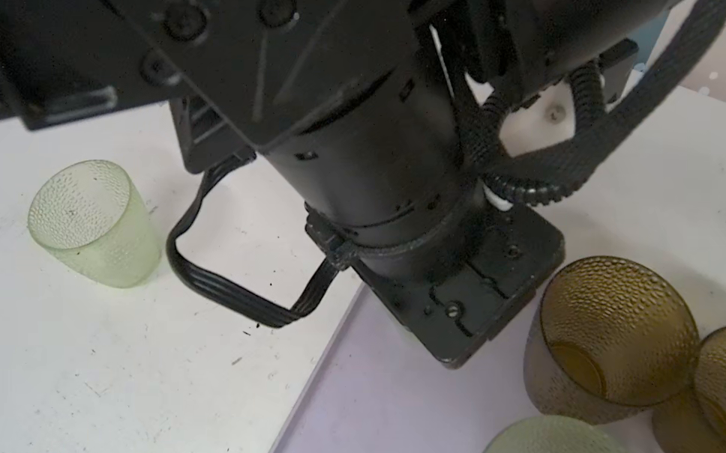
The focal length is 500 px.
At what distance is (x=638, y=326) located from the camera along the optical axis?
298 millimetres

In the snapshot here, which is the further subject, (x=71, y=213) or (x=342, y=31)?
(x=71, y=213)

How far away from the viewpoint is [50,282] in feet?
1.34

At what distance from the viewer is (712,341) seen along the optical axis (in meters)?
0.28

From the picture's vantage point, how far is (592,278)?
291mm

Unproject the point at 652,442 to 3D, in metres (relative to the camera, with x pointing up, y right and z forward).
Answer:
(-0.129, 0.182, 0.323)

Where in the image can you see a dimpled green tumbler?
[91,234]

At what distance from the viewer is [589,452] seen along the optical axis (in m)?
0.22

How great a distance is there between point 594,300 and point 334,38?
0.28 meters

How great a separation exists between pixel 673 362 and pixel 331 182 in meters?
0.23

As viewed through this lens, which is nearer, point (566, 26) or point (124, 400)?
point (566, 26)

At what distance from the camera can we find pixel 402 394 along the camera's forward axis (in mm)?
347

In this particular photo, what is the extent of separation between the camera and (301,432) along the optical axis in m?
0.34

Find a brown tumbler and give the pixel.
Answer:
(612, 339)

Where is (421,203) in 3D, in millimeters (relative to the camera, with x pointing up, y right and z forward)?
(6, 17, 152)

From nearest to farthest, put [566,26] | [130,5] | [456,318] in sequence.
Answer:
[130,5], [566,26], [456,318]

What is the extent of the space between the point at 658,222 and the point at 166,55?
0.43 metres

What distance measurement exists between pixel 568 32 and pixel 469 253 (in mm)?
94

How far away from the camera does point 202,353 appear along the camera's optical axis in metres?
0.37
